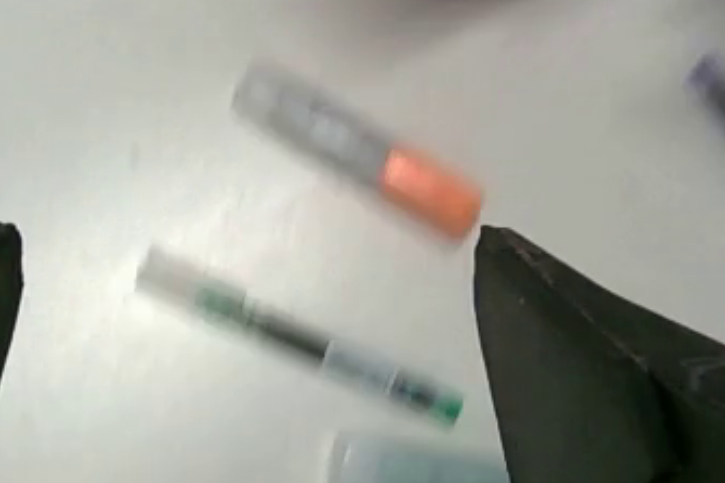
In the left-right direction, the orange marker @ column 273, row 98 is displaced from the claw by 4 millimetres right.
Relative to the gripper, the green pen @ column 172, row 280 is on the left.
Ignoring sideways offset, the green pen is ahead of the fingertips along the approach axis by 100 millimetres.
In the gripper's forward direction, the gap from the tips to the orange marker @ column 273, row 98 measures 180 millimetres.
